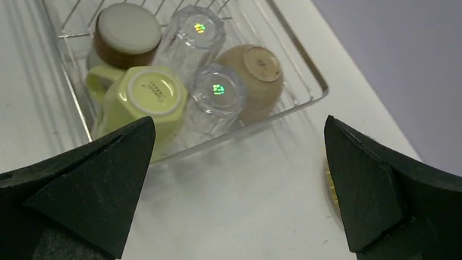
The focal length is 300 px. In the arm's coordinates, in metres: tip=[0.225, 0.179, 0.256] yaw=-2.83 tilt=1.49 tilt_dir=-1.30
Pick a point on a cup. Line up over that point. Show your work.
Cup: pixel (140, 92)
Spot straight below the gripper: (146, 217)
Error right in the image ≈ -0.044 m
Error up in the image ≈ 0.074 m
Image right, in the arm's axes = (cos(yaw), sin(yaw)) = (cos(-2.83), sin(-2.83)) = (-0.952, -0.307)
Image up, in the arm's axes = (-sin(yaw), cos(yaw)) = (0.307, -0.952)
Move = error right · image right + error up · image up = -0.044 · (-0.952, -0.307) + 0.074 · (0.307, -0.952) = (0.065, -0.057) m
New position = tip + move = (0.225, 0.179) + (0.065, -0.057) = (0.290, 0.122) m
Length of the move = √(0.065² + (-0.057)²) = 0.086 m
Lined up before the move (within 0.02 m)? 0.086 ≥ 0.02, so no
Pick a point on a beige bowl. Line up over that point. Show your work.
Beige bowl: pixel (259, 68)
Spot straight below the gripper: (146, 217)
Error right in the image ≈ 0.098 m
Error up in the image ≈ 0.184 m
Image right, in the arm's axes = (cos(yaw), sin(yaw)) = (cos(-2.83), sin(-2.83)) = (-0.952, -0.307)
Image up, in the arm's axes = (-sin(yaw), cos(yaw)) = (0.307, -0.952)
Move = error right · image right + error up · image up = 0.098 · (-0.952, -0.307) + 0.184 · (0.307, -0.952) = (-0.037, -0.205) m
New position = tip + move = (0.225, 0.179) + (-0.037, -0.205) = (0.188, -0.026) m
Length of the move = √((-0.037)² + (-0.205)²) = 0.208 m
Lined up before the move (within 0.02 m)? 0.208 ≥ 0.02, so no
